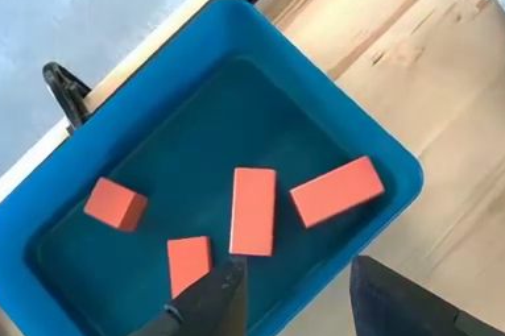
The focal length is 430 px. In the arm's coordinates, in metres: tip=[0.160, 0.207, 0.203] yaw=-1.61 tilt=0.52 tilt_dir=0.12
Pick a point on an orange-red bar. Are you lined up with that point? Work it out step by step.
Orange-red bar: pixel (253, 199)
Going straight down, the gripper lands at: (306, 274)
Gap right in the picture: about -0.036 m
Gap up in the picture: about 0.053 m
Picture right, in the arm's axes = (cos(yaw), sin(yaw)) = (cos(-1.61), sin(-1.61)) = (-0.039, -0.999)
Picture up, in the arm's axes = (-sin(yaw), cos(yaw)) = (0.999, -0.039)
Move = gap right * picture right + gap up * picture up = -0.036 * (-0.039, -0.999) + 0.053 * (0.999, -0.039) = (0.054, 0.034) m
New position = tip + move = (0.160, 0.207) + (0.054, 0.034) = (0.214, 0.241) m
Distance to move = sqrt(0.054^2 + 0.034^2) = 0.064 m
Lined up (within 0.02 m)? 0.064 >= 0.02, so no
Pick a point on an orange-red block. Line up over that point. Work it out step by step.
Orange-red block: pixel (350, 185)
Going straight down, the gripper lands at: (306, 274)
Gap right in the picture: about 0.031 m
Gap up in the picture: about 0.062 m
Picture right, in the arm's axes = (cos(yaw), sin(yaw)) = (cos(-1.61), sin(-1.61)) = (-0.039, -0.999)
Picture up, in the arm's axes = (-sin(yaw), cos(yaw)) = (0.999, -0.039)
Move = gap right * picture right + gap up * picture up = 0.031 * (-0.039, -0.999) + 0.062 * (0.999, -0.039) = (0.061, -0.033) m
New position = tip + move = (0.160, 0.207) + (0.061, -0.033) = (0.221, 0.174) m
Distance to move = sqrt(0.061^2 + (-0.033)^2) = 0.069 m
Lined up to begin with (within 0.02 m)? 0.069 >= 0.02, so no
